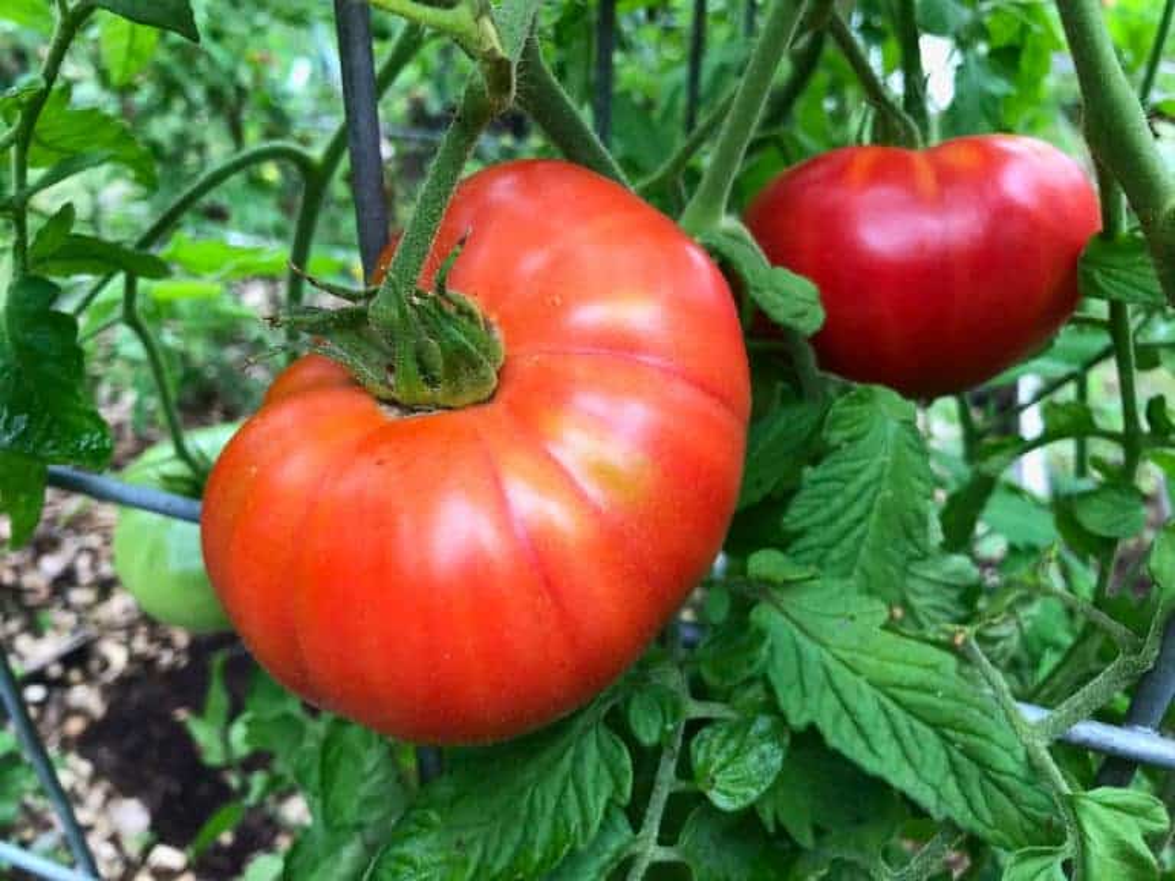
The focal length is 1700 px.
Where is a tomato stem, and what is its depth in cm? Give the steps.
Pixel: (560, 115)
Edges: (519, 58), (626, 185)
Size in pixels = √((626 - 519)² + (185 - 58)²) = 166 px
True size ≈ 3.5 cm
Depth = focal length · true size / size in pixels = 1700 · 3.5 / 166 = 35.8 cm
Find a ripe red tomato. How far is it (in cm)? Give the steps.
Pixel: (496, 482)
Edges: (303, 693), (703, 253)
Size in pixels = √((703 - 303)² + (693 - 253)²) = 595 px
True size ≈ 10.7 cm
Depth = focal length · true size / size in pixels = 1700 · 10.7 / 595 = 30.6 cm
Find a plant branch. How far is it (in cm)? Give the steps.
Pixel: (156, 372)
Edges: (124, 279), (196, 474)
Size in pixels = √((196 - 124)² + (474 - 279)²) = 208 px
True size ≈ 5.6 cm
Depth = focal length · true size / size in pixels = 1700 · 5.6 / 208 = 45.8 cm
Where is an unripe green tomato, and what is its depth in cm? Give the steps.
Pixel: (169, 542)
Edges: (167, 442), (172, 626)
Size in pixels = √((172 - 167)² + (626 - 442)²) = 184 px
True size ≈ 5.8 cm
Depth = focal length · true size / size in pixels = 1700 · 5.8 / 184 = 53.6 cm
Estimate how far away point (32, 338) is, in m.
0.349
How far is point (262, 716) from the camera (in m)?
0.468
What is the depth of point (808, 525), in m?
0.354
